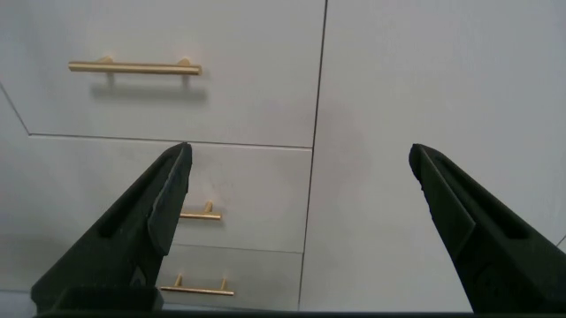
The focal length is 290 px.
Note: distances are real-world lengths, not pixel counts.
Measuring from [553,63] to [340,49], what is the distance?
8.36 inches

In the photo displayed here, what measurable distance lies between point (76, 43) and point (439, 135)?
16.50 inches

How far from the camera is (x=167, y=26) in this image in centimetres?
28.4

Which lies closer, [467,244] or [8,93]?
[467,244]

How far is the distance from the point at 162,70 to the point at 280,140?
0.154 meters

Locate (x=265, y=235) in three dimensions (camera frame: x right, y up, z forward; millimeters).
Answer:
(-27, -123, 476)

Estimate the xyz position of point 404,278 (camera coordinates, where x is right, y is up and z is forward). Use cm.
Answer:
(22.6, -21.8, 53.1)

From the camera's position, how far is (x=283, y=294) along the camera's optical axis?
0.587 meters

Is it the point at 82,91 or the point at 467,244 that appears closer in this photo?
the point at 467,244

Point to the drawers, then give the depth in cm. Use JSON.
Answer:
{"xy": [177, 105], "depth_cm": 34.1}

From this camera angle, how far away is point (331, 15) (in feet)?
0.877

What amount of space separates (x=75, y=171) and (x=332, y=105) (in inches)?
15.09

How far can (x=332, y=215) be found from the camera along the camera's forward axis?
1.434ft

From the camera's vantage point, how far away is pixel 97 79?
0.326 m

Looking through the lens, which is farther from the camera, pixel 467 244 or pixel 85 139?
pixel 85 139

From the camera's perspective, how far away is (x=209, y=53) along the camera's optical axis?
0.298m

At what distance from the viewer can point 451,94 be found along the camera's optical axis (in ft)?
1.014

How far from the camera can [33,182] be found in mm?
448
